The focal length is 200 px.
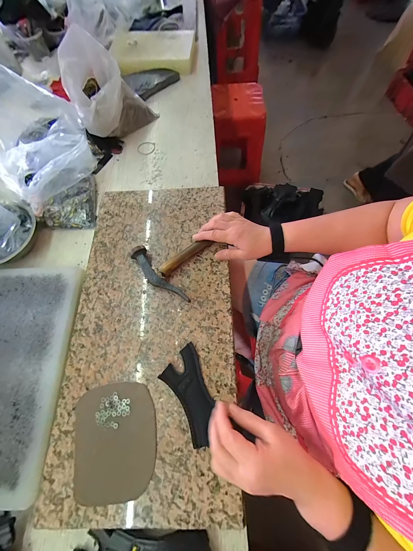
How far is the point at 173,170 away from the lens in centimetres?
56.4

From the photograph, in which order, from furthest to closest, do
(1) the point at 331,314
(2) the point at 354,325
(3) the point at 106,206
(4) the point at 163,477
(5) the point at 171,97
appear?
(5) the point at 171,97
(3) the point at 106,206
(4) the point at 163,477
(1) the point at 331,314
(2) the point at 354,325

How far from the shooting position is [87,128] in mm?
541

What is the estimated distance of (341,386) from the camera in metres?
0.224

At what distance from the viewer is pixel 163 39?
0.737 m

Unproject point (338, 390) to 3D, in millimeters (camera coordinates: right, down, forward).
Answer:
(145, 126, 225)

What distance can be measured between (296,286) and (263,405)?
258 millimetres

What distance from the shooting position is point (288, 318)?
40.2cm

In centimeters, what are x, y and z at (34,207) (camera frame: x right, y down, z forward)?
(-37.9, -15.0, 45.3)

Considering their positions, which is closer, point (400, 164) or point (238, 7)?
point (400, 164)

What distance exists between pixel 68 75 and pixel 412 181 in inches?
56.17

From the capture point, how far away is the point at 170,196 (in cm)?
49.3

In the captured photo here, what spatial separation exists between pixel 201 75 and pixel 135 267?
723 millimetres

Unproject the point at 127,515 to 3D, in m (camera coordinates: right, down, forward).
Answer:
(-0.111, 0.336, 0.287)

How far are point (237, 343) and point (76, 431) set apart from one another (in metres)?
0.524

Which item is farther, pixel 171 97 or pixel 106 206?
pixel 171 97

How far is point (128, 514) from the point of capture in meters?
0.288

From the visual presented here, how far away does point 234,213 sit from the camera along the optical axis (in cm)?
42.5

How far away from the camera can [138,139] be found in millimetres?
612

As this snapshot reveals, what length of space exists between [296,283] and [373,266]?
0.248 meters

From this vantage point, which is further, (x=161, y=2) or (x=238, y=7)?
(x=238, y=7)

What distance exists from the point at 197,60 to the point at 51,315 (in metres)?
0.951

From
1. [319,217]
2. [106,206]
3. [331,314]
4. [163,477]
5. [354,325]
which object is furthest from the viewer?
[106,206]
